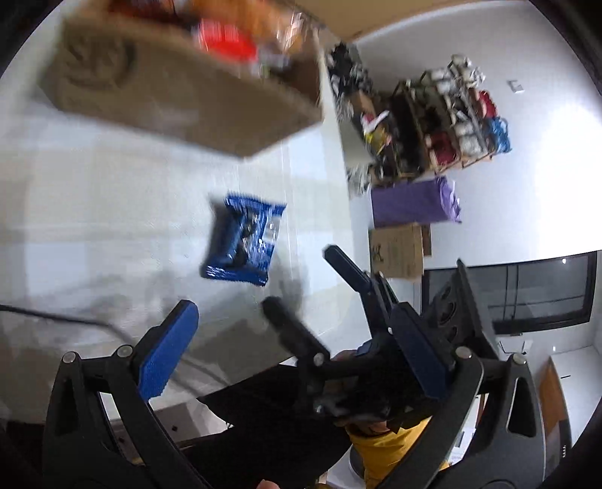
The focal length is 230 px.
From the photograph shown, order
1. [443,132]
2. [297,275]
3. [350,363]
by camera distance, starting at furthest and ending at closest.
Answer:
[443,132]
[297,275]
[350,363]

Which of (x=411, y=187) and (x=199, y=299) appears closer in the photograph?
(x=199, y=299)

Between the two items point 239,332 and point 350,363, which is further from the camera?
point 239,332

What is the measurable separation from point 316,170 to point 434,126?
71.00 inches

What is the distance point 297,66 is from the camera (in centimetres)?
23.8

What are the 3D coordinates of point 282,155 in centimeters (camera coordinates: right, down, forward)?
(-1.6, -12.5, 32.7)

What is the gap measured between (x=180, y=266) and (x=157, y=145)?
126mm

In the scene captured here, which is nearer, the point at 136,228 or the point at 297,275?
the point at 136,228

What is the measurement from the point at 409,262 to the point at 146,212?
177.7cm

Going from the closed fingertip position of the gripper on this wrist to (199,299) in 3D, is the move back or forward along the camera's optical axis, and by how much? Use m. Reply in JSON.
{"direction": "forward", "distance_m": 0.089}

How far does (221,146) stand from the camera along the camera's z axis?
9.36 inches

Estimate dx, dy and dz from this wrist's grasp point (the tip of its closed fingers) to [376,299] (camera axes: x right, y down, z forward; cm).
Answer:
(8.2, 2.3, 8.3)

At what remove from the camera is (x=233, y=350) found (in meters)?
0.236

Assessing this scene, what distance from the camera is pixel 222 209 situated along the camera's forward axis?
247 mm

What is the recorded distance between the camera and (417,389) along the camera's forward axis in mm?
126

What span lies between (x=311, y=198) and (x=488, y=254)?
2031mm

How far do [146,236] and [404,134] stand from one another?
2.082 meters

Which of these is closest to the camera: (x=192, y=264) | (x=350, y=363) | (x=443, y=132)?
(x=350, y=363)

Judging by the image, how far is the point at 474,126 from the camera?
119.5 centimetres

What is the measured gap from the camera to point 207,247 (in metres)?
0.232

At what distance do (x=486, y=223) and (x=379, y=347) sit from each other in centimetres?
211.0

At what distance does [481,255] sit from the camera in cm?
154.4

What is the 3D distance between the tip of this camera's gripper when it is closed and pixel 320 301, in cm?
24.4

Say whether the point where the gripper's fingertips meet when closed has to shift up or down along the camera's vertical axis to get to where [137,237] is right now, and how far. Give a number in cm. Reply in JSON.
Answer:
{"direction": "up", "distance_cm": 3.8}

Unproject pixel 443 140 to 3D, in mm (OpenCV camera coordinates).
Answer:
(1186, -798, 1433)

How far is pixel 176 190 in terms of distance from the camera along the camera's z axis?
20.5cm

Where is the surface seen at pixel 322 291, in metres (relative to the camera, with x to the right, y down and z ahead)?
(0.047, 0.082, 0.369)
